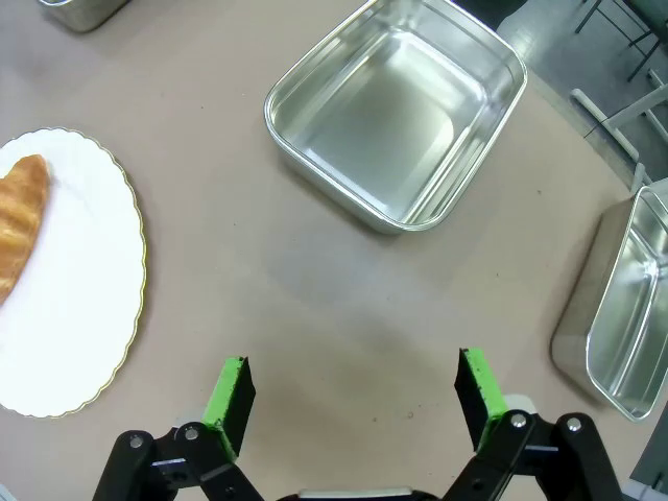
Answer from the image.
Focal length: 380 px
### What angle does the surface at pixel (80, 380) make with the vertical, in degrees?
Roughly 78°.

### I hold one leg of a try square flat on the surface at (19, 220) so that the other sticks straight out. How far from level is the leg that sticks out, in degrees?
Roughly 57°.

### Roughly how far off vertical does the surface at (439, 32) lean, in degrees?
Roughly 10°.

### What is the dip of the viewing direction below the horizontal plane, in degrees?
Roughly 79°.

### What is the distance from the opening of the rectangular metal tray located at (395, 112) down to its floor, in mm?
Roughly 53 millimeters.

